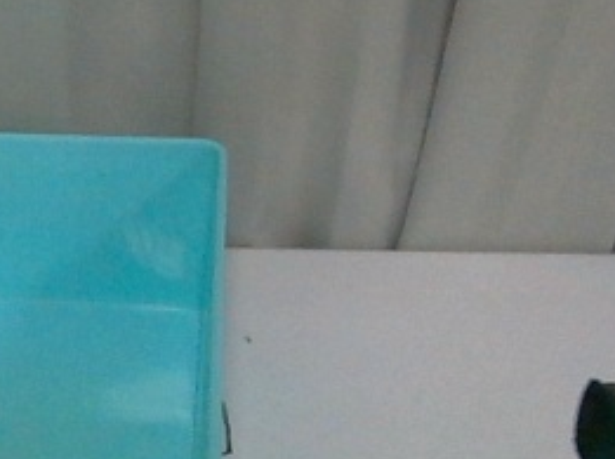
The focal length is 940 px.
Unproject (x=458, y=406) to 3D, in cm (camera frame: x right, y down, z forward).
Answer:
(7.2, 8.6, 48.0)

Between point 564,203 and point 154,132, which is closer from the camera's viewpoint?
point 154,132

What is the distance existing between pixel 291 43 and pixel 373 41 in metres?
0.042

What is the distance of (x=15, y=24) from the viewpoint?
45.9cm

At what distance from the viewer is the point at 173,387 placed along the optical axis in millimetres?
461

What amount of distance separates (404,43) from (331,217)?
4.63 inches

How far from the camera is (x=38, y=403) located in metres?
0.441

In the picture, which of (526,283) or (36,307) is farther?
(526,283)

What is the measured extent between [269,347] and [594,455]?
0.400 meters

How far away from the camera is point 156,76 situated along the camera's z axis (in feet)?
1.613

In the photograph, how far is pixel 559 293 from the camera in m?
0.568

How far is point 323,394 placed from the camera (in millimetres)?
474

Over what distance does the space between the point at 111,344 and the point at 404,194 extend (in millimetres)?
194

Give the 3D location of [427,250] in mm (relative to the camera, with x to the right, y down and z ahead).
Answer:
(71, 12, 590)

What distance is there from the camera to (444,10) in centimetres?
49.5

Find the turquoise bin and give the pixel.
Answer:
[116, 165]

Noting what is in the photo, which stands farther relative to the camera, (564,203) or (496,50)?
(564,203)

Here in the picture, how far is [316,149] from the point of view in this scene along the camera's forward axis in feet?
1.744
